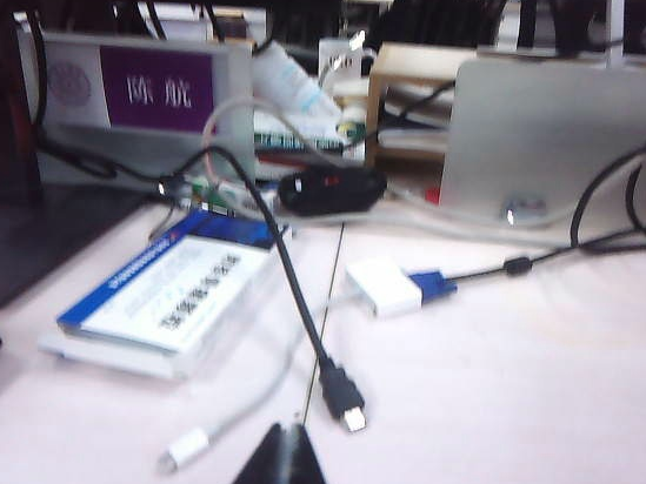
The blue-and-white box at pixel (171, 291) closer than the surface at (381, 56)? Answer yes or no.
Yes
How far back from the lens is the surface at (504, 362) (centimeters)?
36.5 cm
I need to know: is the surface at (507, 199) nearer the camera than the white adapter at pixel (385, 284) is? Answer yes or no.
No
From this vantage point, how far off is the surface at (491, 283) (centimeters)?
45.3 cm
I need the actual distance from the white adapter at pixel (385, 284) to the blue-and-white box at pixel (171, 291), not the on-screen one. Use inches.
6.4 in
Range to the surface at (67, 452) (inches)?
11.6 in
